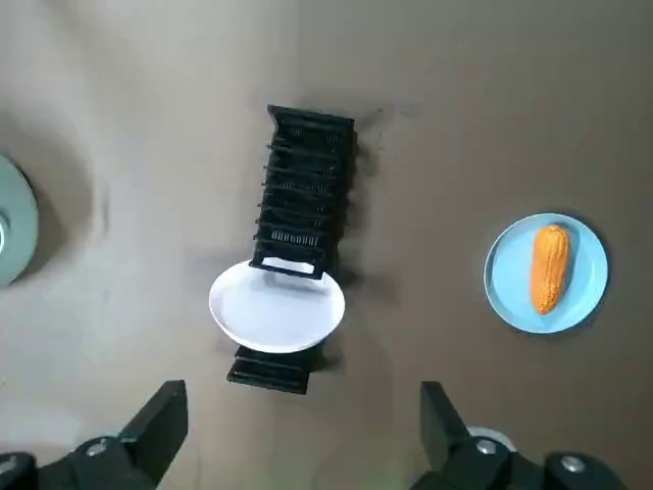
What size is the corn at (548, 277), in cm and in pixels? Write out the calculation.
True span ≈ 13.3 cm
Endpoints: (544, 314), (554, 226)
Apparent span = sqrt((554 - 544)^2 + (314 - 226)^2) = 89 px
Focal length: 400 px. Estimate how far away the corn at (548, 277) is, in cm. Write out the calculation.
Distance from the camera = focal length * true span / apparent span = 400 * 13.3 / 89 = 59.8 cm
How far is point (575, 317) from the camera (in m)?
0.611
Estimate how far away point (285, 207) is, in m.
0.589
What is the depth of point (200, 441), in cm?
67.5
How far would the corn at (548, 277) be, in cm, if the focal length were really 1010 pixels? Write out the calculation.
Distance from the camera = focal length * true span / apparent span = 1010 * 13.3 / 89 = 150.9 cm
